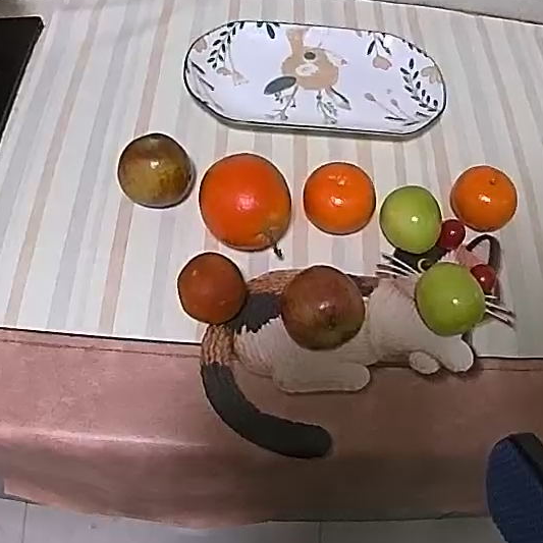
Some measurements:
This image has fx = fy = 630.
Of the two upright gridlines in a rule-of-thirds overlay, which one, left or right, is closer to the green apple at 413,218? right
If this photo were cropped to just its left half, would most of the green apple at 413,218 survive the crop? no
If y counts upward from the bottom of the image, does max(y of the brown fruit at 322,305, y of the green apple at 413,218) equal the y of the brown fruit at 322,305? no
Which would more easily pass through a narrow gap, the oval white plate at 282,75 or the brown fruit at 322,305? the brown fruit
If the arm's fingers were set just wide enough for the brown fruit at 322,305, would they be too wide for the oval white plate at 282,75? no
